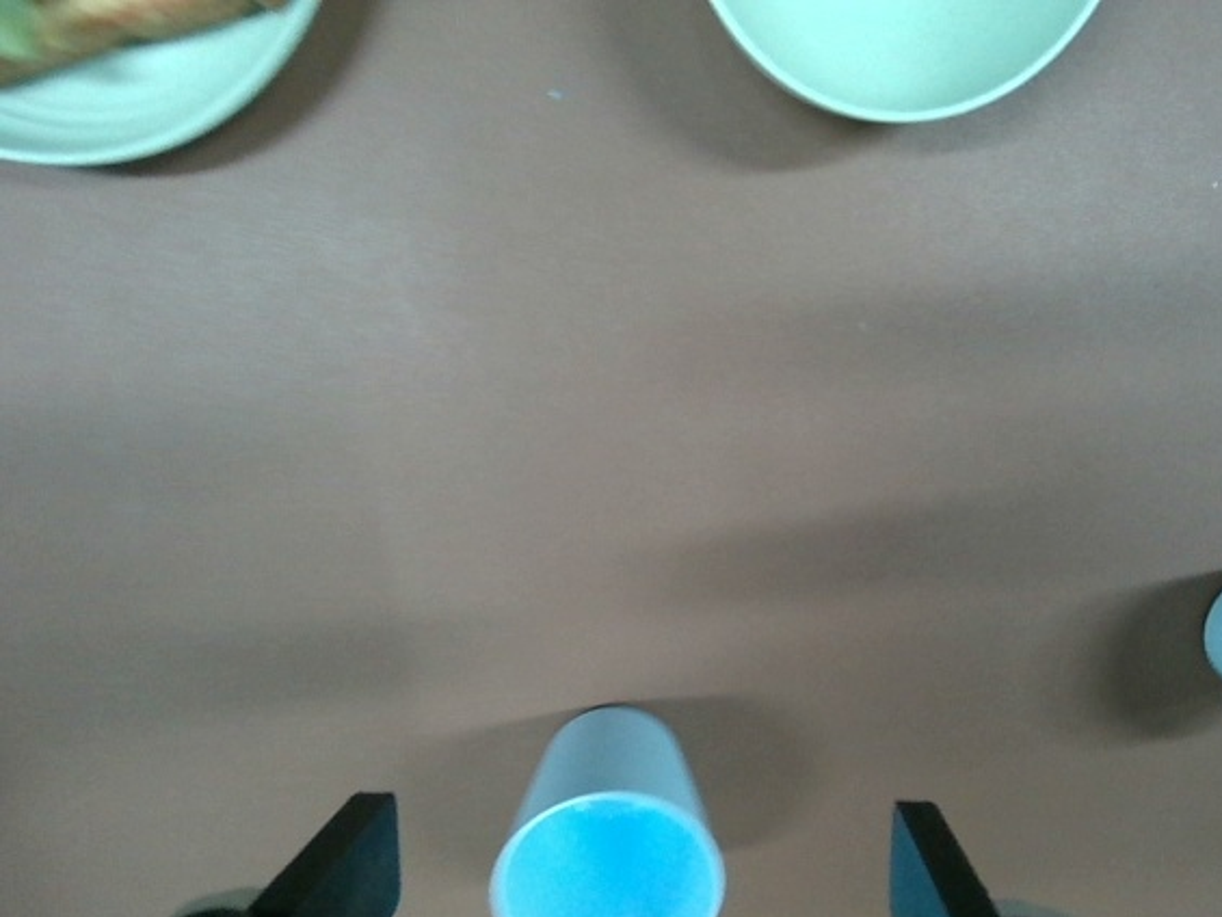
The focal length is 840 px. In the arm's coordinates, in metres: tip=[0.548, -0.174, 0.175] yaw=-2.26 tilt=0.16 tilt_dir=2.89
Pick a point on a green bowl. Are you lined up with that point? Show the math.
Green bowl: at (898, 55)
Going straight down, the gripper lands at: (642, 578)
Offset right in the picture: about 0.092 m
Offset up in the picture: about 0.189 m
Picture right, in the arm's axes = (cos(yaw), sin(yaw)) = (cos(-2.26), sin(-2.26)) = (-0.636, -0.772)
Picture up, in the arm's axes = (-sin(yaw), cos(yaw)) = (0.772, -0.636)
Move = offset right * picture right + offset up * picture up = 0.092 * (-0.636, -0.772) + 0.189 * (0.772, -0.636) = (0.087, -0.191) m
Target = tip + move = (0.548, -0.174) + (0.087, -0.191) = (0.635, -0.365) m
Distance to move = sqrt(0.087^2 + (-0.191)^2) = 0.210 m
Lined up (within 0.02 m)? 0.210 >= 0.02, so no
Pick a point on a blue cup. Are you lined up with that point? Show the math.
Blue cup: at (608, 879)
Going straight down, the gripper lands at: (642, 578)
Offset right in the picture: about -0.017 m
Offset up in the picture: about -0.111 m
Picture right, in the arm's axes = (cos(yaw), sin(yaw)) = (cos(-2.26), sin(-2.26)) = (-0.636, -0.772)
Picture up, in the arm's axes = (-sin(yaw), cos(yaw)) = (0.772, -0.636)
Move = offset right * picture right + offset up * picture up = -0.017 * (-0.636, -0.772) + (-0.111) * (0.772, -0.636) = (-0.075, 0.084) m
Target = tip + move = (0.548, -0.174) + (-0.075, 0.084) = (0.473, -0.090) m
Distance to move = sqrt((-0.075)^2 + 0.084^2) = 0.113 m
Lined up (within 0.02 m)? 0.113 >= 0.02, so no
